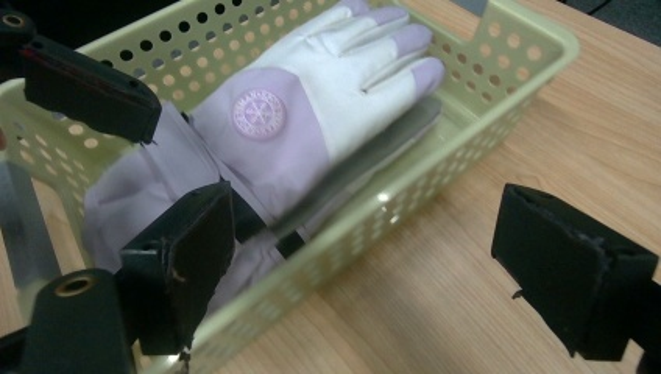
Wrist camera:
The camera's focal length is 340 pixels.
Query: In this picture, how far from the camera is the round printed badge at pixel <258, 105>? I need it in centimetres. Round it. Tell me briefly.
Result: The camera sees the round printed badge at pixel <258, 105> at a depth of 19 centimetres.
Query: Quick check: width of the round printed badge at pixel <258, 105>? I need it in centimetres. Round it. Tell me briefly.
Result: The width of the round printed badge at pixel <258, 105> is 3 centimetres.
